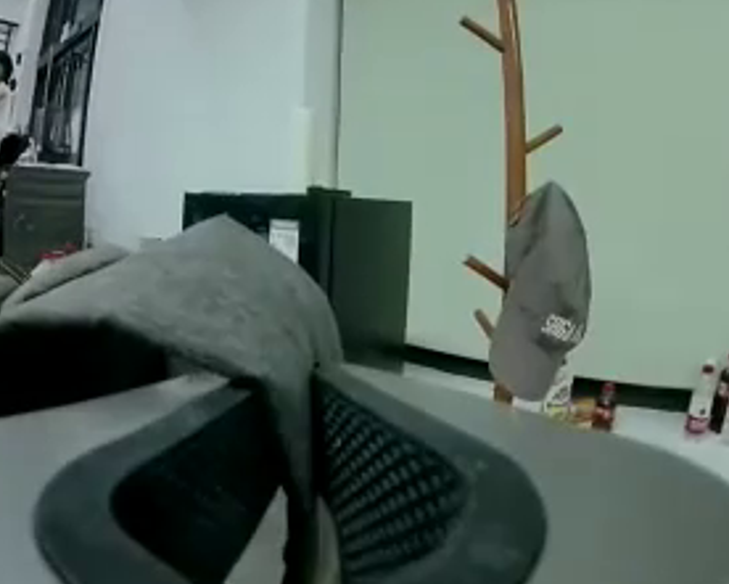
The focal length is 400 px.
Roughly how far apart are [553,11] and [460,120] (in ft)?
1.656

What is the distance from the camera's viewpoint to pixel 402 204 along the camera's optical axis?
0.930 metres

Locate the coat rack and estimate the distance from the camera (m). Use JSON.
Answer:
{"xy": [511, 136], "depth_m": 0.600}

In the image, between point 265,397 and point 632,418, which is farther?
point 632,418

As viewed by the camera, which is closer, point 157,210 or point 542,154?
point 542,154

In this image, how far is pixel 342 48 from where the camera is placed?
1533mm

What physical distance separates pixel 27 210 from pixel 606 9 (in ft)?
9.402

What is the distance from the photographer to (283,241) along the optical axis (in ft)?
2.259

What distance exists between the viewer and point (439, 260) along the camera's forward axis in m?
1.477

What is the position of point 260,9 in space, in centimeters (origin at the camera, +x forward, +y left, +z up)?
(148.1, 46.7, 129.3)

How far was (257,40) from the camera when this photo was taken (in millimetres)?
1518

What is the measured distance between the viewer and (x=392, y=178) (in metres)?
1.525

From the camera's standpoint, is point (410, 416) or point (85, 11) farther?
point (85, 11)

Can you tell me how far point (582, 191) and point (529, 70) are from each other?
1.453 ft

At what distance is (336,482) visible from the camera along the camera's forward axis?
114mm

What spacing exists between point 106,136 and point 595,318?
309.9 centimetres

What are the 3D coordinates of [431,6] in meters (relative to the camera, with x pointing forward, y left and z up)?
(1.291, -0.303, 1.086)

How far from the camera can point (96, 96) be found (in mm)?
2455
